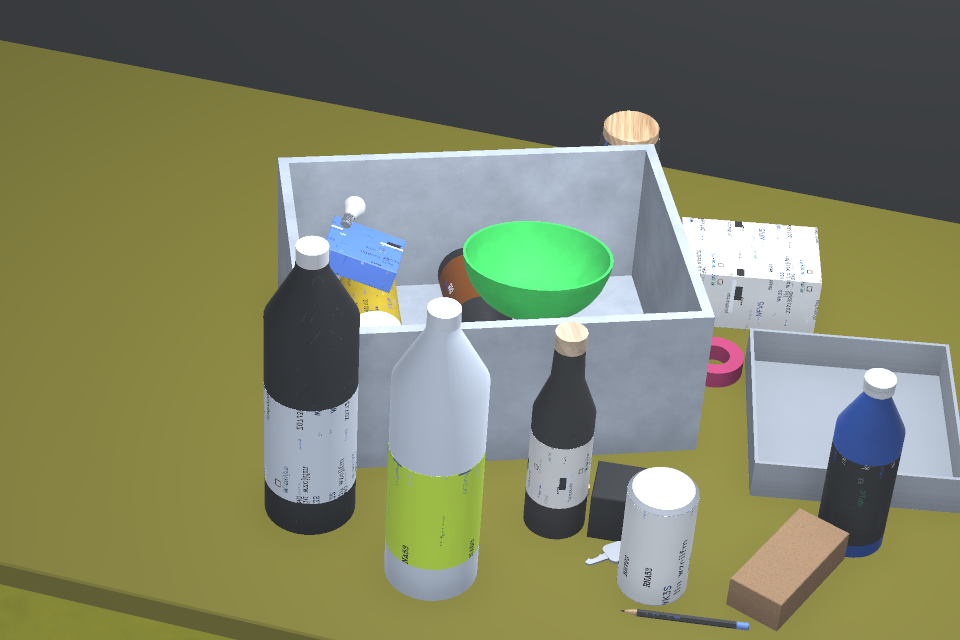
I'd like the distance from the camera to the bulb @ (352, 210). 8.0 feet
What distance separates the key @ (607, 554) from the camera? 7.3 feet
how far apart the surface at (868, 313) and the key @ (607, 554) 1.6 feet
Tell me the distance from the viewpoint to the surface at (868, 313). 8.4 feet
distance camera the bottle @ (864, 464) 7.1 feet
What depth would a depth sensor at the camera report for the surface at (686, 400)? 7.6 feet
